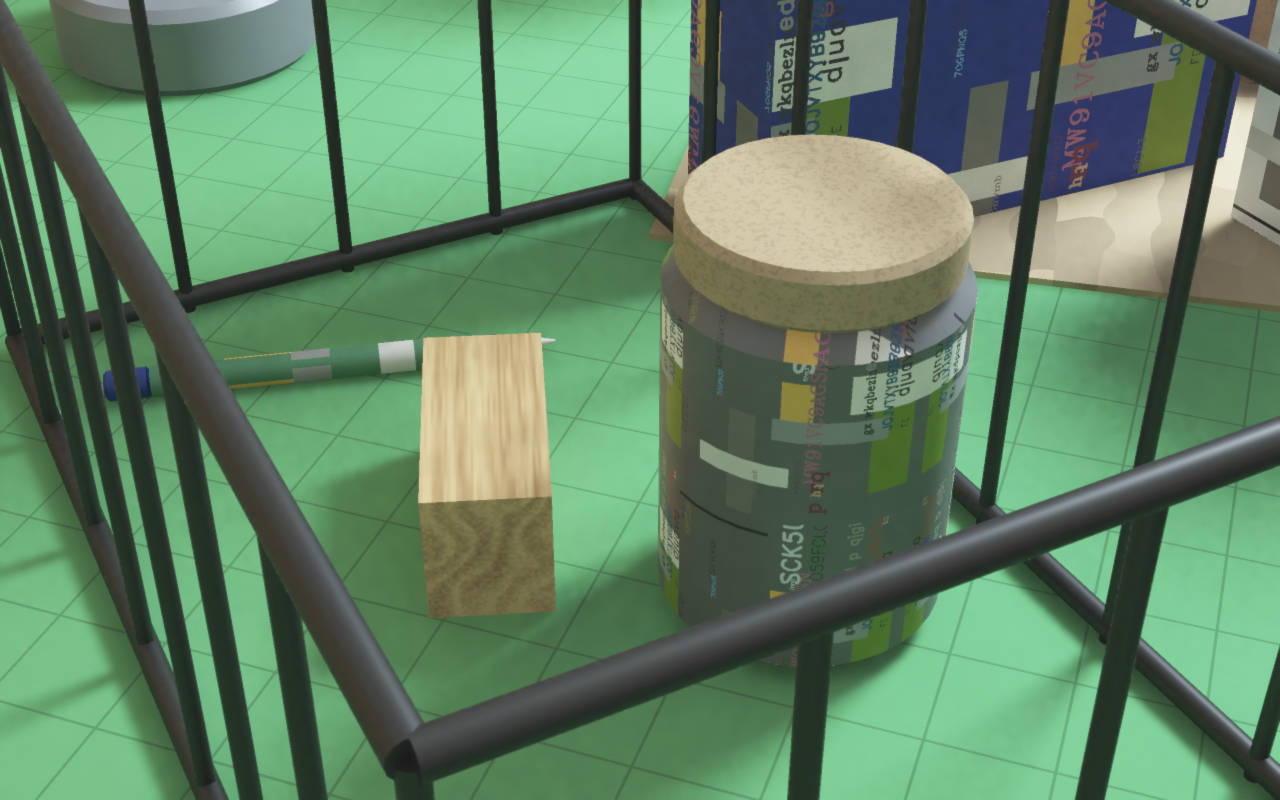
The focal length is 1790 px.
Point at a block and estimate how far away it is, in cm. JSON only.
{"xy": [485, 477], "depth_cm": 43.3}
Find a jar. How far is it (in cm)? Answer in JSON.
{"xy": [809, 374], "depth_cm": 37.5}
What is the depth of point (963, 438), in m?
0.51
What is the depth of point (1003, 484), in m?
0.49
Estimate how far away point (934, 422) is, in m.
0.40
